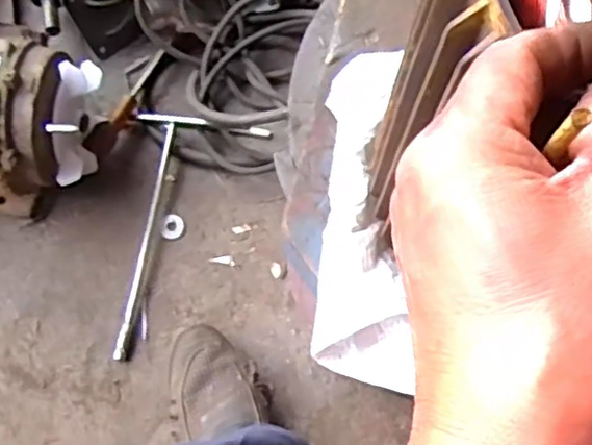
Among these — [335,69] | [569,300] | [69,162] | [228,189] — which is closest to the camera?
[569,300]

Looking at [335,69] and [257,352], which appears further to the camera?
[257,352]

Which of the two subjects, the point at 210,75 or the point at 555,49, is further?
the point at 210,75

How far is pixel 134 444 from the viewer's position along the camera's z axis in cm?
71.0

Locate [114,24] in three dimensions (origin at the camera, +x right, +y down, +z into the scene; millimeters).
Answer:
(-215, -232, 851)

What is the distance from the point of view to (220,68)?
845 millimetres

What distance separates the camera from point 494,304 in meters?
0.164

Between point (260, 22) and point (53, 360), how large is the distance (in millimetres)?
460

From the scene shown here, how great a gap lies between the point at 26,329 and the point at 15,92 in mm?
249

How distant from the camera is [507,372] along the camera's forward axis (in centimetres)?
16.2

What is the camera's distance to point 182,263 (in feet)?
2.567

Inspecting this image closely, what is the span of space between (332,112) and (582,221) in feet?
0.987

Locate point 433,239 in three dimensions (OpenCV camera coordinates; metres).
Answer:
(0.034, 0.004, 0.174)

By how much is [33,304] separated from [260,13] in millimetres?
430

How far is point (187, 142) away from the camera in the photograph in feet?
2.679

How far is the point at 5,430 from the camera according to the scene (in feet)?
2.312

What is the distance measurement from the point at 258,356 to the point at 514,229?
609 millimetres

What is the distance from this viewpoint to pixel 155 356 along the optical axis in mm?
747

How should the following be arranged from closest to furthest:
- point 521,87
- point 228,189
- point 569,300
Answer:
point 569,300
point 521,87
point 228,189

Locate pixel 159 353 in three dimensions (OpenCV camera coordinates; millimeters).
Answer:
(-149, 143, 748)

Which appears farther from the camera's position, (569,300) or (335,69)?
(335,69)

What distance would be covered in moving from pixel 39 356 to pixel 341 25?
479 millimetres

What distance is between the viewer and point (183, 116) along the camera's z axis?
82.2 centimetres
